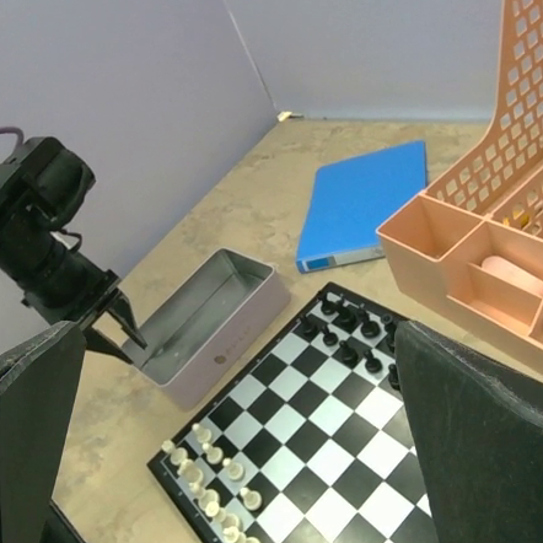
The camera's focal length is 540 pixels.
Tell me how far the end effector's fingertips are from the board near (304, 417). 374 mm in a straight line.
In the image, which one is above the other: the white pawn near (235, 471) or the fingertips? The fingertips appear above the white pawn near (235, 471) in the image.
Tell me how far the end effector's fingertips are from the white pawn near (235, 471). 377 mm in a straight line.
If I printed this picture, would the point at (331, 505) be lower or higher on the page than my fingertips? The point at (331, 505) is lower in the picture.
